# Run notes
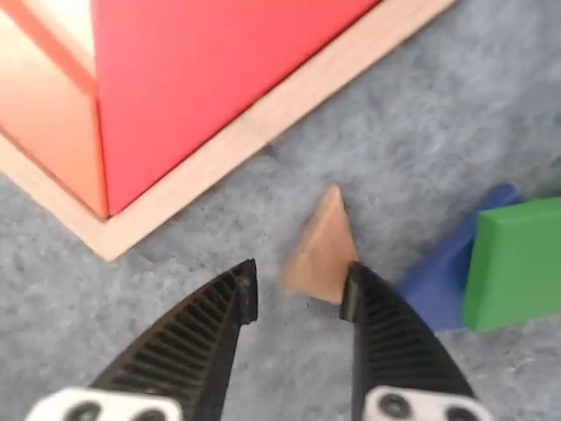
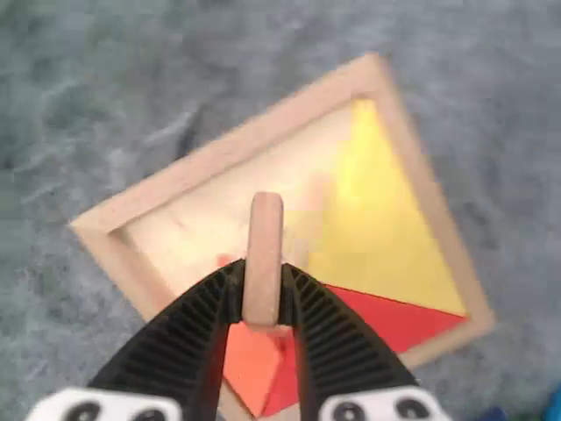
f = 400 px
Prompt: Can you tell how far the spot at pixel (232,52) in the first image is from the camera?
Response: Relative to the camera, the spot at pixel (232,52) in the first image sits at a depth of 9.4 centimeters.

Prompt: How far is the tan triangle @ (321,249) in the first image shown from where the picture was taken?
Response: The tan triangle @ (321,249) in the first image shown lies at roughly 12.0 centimeters from the camera.

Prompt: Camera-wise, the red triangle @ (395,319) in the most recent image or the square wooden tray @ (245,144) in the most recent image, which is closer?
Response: Depth-wise, of the red triangle @ (395,319) in the most recent image and the square wooden tray @ (245,144) in the most recent image, the nearer is the square wooden tray.

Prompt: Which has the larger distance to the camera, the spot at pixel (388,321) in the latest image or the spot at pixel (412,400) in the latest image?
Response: Out of the spot at pixel (388,321) in the latest image and the spot at pixel (412,400) in the latest image, the one further from the camera is the spot at pixel (388,321) in the latest image.

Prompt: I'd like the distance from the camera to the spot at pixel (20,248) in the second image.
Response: Seen from the camera, the spot at pixel (20,248) in the second image lies at a depth of 15.1 centimeters.

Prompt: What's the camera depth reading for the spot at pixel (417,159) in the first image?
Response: From the lens, the spot at pixel (417,159) in the first image is about 11.4 centimeters away.

